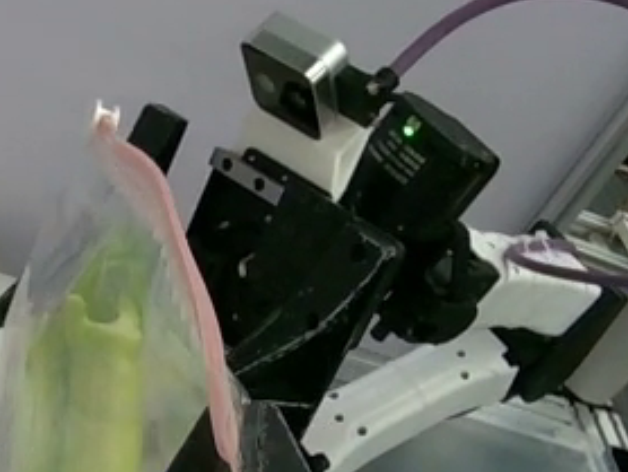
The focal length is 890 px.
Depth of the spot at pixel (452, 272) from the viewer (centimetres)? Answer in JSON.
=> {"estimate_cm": 49.7}
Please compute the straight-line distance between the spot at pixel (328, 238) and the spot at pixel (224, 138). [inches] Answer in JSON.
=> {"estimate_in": 19.0}
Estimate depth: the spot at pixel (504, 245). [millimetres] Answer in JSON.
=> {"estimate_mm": 603}
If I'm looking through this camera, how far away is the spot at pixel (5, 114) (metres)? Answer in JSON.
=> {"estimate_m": 0.797}
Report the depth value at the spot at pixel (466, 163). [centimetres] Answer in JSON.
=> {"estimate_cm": 43.1}
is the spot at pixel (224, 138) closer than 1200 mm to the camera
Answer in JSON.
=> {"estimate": true}
